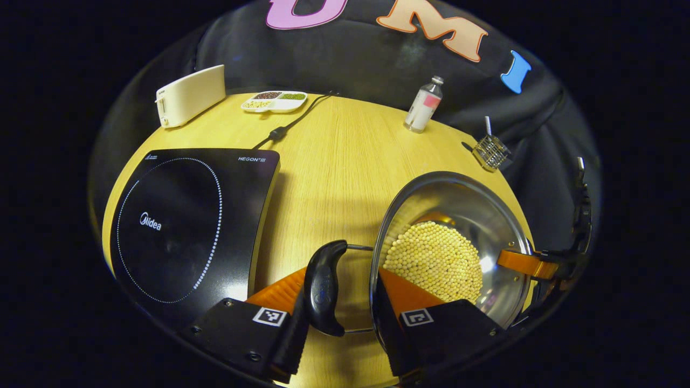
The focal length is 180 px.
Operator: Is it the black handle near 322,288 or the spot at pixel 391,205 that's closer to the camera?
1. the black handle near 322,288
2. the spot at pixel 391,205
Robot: 1. the black handle near 322,288
